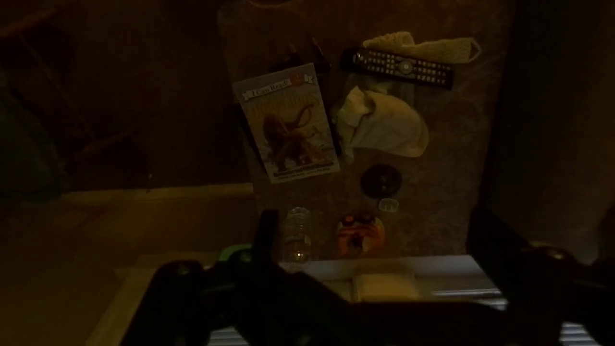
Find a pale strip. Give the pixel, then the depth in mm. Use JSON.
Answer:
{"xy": [447, 51], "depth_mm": 649}

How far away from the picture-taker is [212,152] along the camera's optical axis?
55.27 inches

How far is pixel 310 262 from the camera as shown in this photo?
3.346 ft

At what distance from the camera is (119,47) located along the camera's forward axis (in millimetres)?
1206

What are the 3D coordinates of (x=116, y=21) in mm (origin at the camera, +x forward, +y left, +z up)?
(1165, 638, 508)

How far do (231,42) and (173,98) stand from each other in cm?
72.8

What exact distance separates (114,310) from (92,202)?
621 mm

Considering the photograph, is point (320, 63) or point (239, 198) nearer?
point (320, 63)

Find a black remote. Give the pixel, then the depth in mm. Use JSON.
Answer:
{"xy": [408, 67], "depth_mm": 639}

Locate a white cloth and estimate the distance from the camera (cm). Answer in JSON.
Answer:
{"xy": [389, 127], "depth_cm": 68.8}

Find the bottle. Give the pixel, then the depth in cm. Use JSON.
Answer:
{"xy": [298, 235], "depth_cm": 75.9}

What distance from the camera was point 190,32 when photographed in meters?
1.177

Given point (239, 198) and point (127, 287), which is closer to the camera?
point (127, 287)

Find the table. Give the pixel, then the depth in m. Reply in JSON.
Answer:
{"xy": [433, 191], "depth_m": 0.828}

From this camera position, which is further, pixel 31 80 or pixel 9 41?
pixel 31 80

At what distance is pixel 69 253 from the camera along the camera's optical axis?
1248 mm

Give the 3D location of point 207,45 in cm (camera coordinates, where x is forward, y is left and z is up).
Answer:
(119.6, 34.8, 44.0)

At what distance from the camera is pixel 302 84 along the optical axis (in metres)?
0.643

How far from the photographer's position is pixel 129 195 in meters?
1.482

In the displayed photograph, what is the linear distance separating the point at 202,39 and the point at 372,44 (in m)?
0.759

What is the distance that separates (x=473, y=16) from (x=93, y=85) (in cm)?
125.4

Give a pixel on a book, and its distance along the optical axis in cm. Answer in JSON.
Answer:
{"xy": [288, 120], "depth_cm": 67.9}

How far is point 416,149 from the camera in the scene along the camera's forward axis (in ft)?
2.473
